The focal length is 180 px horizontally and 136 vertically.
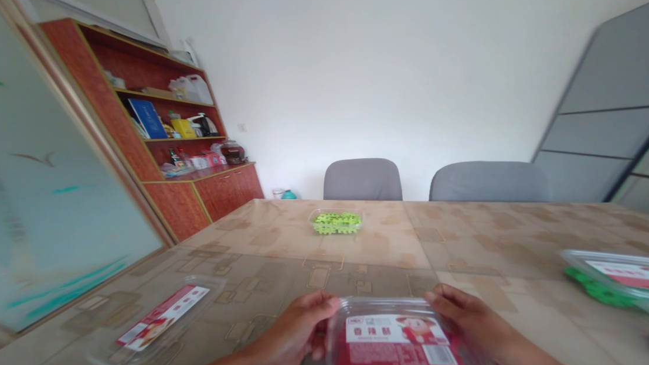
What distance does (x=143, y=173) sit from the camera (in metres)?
1.295

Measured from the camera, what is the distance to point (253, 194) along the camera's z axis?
1.895 meters

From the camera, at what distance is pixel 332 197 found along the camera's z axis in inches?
39.62

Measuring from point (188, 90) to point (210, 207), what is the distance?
4.076ft

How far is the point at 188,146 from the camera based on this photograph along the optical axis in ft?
5.560

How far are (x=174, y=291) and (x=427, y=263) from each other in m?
0.505

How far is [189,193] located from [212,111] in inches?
40.14

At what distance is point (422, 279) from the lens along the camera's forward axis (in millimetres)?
328

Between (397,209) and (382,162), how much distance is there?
1.504ft

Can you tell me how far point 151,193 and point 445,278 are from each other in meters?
1.825

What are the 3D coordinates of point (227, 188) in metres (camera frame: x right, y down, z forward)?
(-0.814, 0.077, 1.588)

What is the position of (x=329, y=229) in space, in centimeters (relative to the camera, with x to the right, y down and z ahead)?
(1.4, 17.6, 50.3)

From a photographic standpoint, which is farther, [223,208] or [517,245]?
[223,208]

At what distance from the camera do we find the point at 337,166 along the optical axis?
99.5 cm

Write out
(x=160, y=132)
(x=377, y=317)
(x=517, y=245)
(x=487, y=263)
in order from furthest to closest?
1. (x=160, y=132)
2. (x=517, y=245)
3. (x=487, y=263)
4. (x=377, y=317)

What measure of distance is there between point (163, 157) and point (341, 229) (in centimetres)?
165.3

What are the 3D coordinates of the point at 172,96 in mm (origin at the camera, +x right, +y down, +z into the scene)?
(-1111, -832, 1444)

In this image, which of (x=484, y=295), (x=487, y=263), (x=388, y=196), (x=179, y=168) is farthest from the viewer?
(x=179, y=168)

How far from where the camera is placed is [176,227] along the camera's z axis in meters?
1.468

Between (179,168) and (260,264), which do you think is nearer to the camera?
(260,264)

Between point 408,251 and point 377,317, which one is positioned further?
point 408,251

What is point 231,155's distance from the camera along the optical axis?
1816 mm

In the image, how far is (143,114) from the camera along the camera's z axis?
1.220 metres
